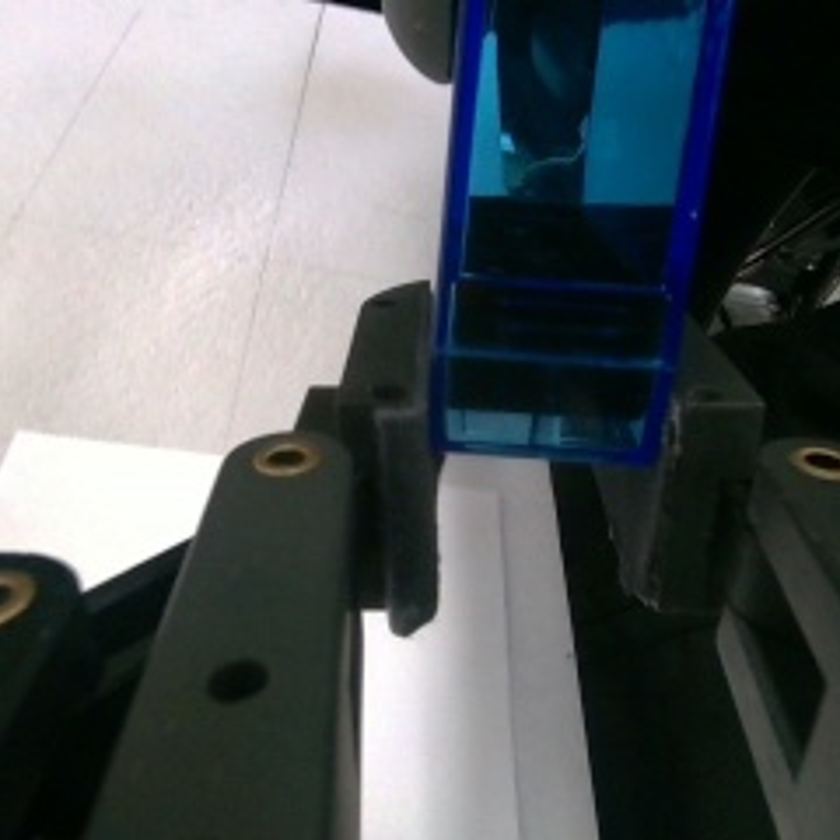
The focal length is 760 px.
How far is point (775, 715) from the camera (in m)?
0.077
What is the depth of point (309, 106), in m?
0.379
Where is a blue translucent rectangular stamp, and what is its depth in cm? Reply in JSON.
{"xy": [589, 75], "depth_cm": 8.4}
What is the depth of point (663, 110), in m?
0.084
